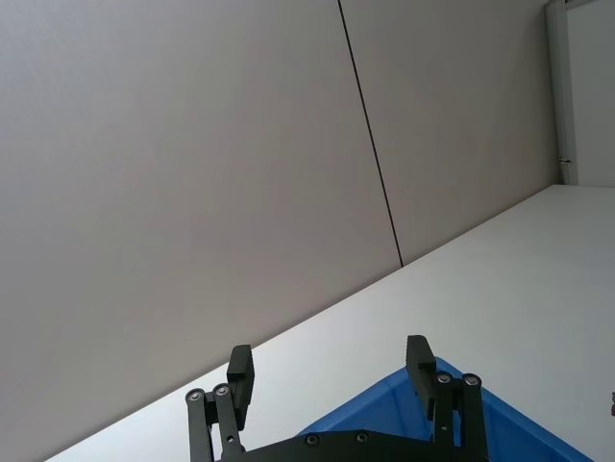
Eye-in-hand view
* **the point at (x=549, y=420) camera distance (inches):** 12.6
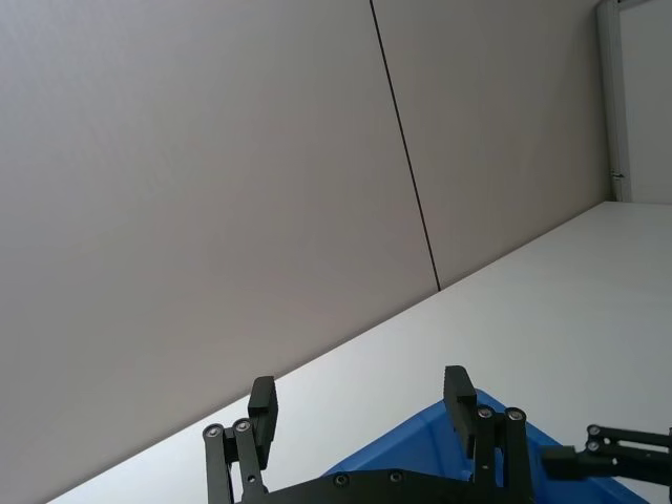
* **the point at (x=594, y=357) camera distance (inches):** 16.7
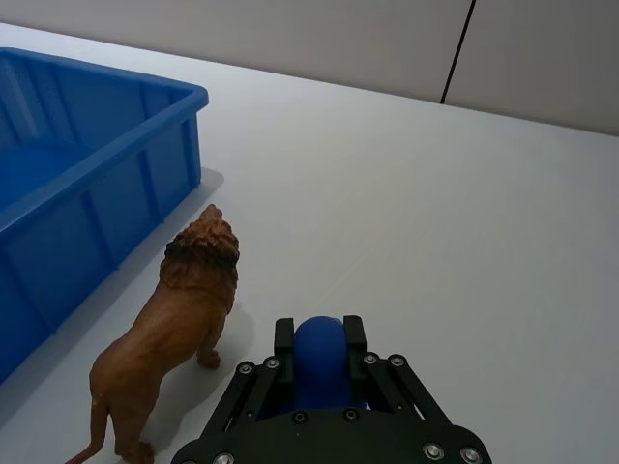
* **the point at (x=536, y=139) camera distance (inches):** 16.9
